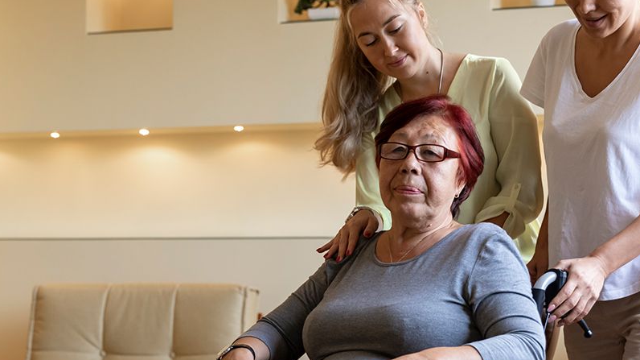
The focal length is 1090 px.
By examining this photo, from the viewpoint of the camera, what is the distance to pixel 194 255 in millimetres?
4968

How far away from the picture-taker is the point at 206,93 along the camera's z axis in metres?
4.95

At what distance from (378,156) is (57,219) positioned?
3755 millimetres

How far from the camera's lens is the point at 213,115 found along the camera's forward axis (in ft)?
16.2

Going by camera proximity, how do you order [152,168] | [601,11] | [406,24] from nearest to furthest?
[601,11], [406,24], [152,168]

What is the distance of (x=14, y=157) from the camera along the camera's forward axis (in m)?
5.59

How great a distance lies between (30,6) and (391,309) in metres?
3.88

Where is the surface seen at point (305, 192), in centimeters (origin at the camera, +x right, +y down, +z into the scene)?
(-7, 6, 511)

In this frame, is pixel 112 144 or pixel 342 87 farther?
pixel 112 144

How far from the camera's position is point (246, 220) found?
5210 mm

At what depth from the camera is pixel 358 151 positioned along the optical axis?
2.29 meters

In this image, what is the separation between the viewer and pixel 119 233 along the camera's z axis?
5.39 metres

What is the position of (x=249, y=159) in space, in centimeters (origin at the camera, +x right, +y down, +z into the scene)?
(-34, -10, 522)

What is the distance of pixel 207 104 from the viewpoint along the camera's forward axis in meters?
4.95

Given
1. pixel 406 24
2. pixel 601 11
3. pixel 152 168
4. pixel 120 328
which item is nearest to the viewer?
pixel 601 11

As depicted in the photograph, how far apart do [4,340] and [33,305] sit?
2.23 ft

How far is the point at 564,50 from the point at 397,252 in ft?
1.57

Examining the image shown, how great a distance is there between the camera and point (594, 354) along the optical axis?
188 centimetres

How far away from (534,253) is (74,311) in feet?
9.52

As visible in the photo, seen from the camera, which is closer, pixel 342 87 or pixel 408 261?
pixel 408 261

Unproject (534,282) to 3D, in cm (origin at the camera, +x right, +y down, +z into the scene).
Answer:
(42, 20, 214)

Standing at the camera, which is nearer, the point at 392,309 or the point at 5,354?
the point at 392,309

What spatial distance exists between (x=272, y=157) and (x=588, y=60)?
333cm
